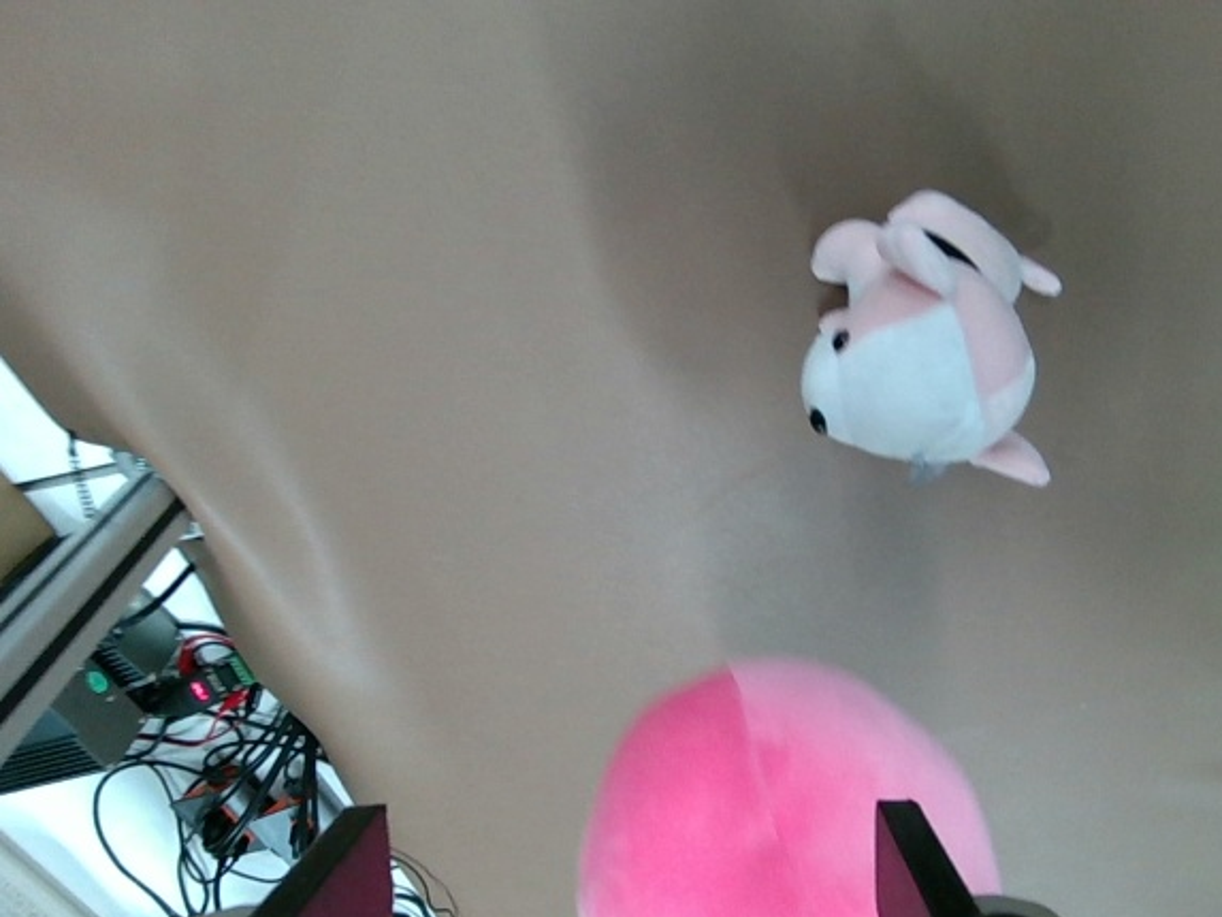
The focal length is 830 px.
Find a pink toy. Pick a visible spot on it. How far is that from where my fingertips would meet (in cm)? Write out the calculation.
Where the fingertips would meet: at (633, 815), depth ≈ 16.4 cm
Pink toy: at (918, 374), depth ≈ 39.9 cm
Forward = object depth - fingertip depth = 39.9 - 16.4 = 23.5 cm
Right of the fingertips ≈ 12.2 cm
Down from the fingertips ≈ -12.8 cm
Distance = √(forward² + right² + down²) = √(23.5² + 12.2² + (-12.8)²) = 29.4 cm
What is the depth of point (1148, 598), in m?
0.69
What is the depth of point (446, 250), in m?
0.51
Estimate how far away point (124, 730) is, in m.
0.64
